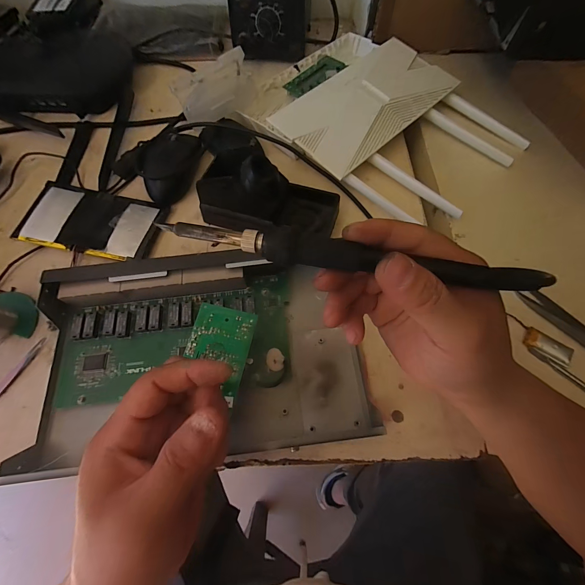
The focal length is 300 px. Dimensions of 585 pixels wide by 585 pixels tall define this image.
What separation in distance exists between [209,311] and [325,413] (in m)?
0.14

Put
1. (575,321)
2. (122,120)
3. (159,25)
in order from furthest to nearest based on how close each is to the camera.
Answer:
1. (159,25)
2. (122,120)
3. (575,321)

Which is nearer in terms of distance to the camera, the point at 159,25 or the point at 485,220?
the point at 485,220

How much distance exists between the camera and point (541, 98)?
1.325 ft

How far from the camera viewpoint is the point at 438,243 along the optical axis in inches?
6.33

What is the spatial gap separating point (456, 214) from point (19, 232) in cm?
48.8

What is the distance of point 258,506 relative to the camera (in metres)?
0.83

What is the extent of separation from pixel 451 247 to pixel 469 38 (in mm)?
484

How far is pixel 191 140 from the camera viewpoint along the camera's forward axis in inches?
14.63

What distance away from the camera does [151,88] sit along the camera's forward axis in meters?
0.44

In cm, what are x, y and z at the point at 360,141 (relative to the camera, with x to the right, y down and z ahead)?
(8.1, -18.0, 35.4)

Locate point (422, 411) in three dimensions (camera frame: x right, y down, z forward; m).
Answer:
(0.115, 0.106, 0.263)

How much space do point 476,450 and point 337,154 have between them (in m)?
0.33

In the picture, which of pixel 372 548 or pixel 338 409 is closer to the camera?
pixel 338 409

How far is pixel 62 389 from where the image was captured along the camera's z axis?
27.0cm

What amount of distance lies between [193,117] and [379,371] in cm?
37.2

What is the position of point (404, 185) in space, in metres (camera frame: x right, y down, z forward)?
(0.137, -0.131, 0.363)

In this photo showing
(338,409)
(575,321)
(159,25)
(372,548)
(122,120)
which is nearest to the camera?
(338,409)

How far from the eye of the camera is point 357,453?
0.25m

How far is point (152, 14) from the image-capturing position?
47.0 centimetres

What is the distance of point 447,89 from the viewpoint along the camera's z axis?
15.63 inches

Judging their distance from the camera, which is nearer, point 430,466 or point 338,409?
point 338,409

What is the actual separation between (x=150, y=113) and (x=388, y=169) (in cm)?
34.8
